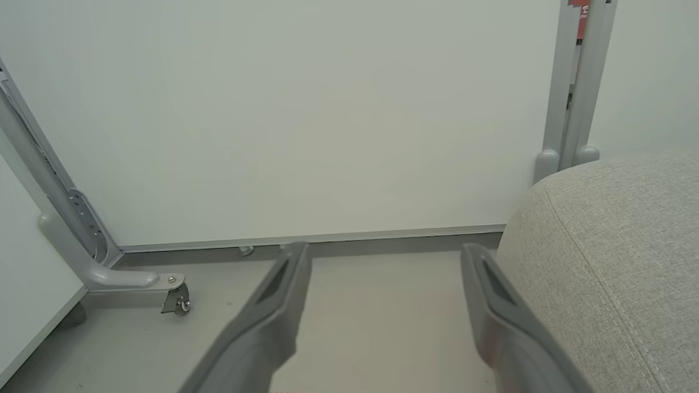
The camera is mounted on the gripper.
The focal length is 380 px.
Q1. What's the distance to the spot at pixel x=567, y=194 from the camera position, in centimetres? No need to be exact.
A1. 39

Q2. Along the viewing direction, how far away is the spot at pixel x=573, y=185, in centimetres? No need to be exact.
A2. 40

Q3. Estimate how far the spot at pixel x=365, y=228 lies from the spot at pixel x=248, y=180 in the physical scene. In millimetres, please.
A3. 274

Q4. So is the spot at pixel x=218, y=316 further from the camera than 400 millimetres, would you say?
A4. Yes

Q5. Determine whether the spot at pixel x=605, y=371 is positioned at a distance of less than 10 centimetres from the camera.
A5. No

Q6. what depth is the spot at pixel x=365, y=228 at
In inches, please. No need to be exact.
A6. 34

